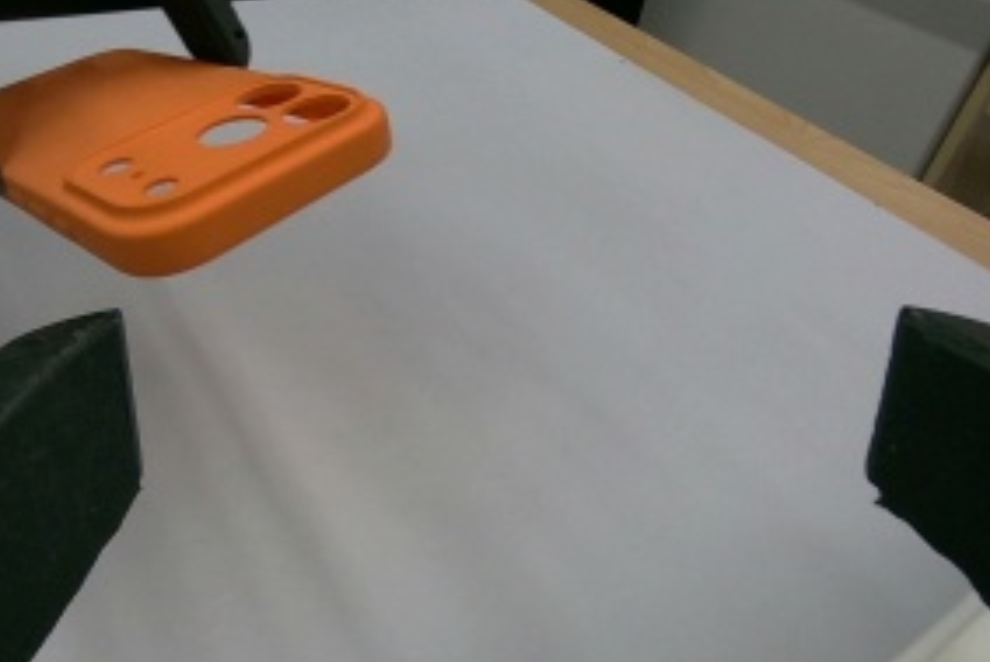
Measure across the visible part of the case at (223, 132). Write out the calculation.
True size: about 8.2 cm
Opposite edges: (22, 205), (348, 87)
Apparent size = sqrt((348 - 22)^2 + (205 - 87)^2) = 347 px
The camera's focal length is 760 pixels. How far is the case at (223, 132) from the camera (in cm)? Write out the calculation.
Depth = focal length * true size / apparent size = 760 * 8.2 / 347 = 18.0 cm
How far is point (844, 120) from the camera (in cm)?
148.2
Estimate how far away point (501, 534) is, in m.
0.245
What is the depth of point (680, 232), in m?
0.390
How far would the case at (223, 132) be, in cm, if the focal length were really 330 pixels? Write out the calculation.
Depth = focal length * true size / apparent size = 330 * 8.2 / 347 = 7.8 cm
